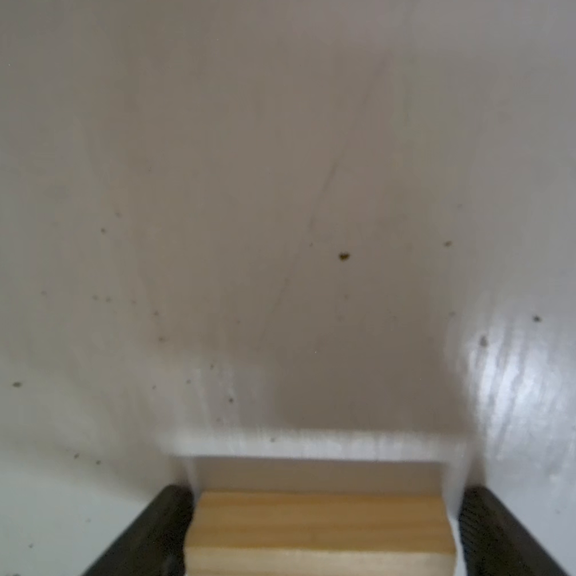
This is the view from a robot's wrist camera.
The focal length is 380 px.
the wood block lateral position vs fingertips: Left 0.3 in
